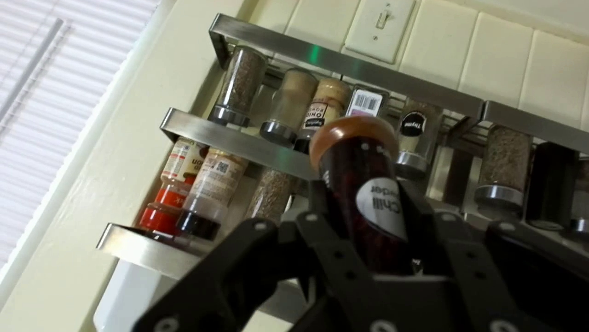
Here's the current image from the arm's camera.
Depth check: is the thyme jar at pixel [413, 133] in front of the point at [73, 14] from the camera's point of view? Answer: yes
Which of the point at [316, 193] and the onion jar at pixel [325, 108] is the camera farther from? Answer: Seen from the camera, of the point at [316, 193] and the onion jar at pixel [325, 108] the further one is the onion jar at pixel [325, 108].
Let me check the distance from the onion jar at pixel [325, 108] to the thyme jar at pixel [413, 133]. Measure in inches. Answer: From the onion jar at pixel [325, 108] to the thyme jar at pixel [413, 133] it is 4.1 in.
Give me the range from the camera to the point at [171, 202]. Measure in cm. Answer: From where the picture was taken, the point at [171, 202] is about 35.9 cm away.
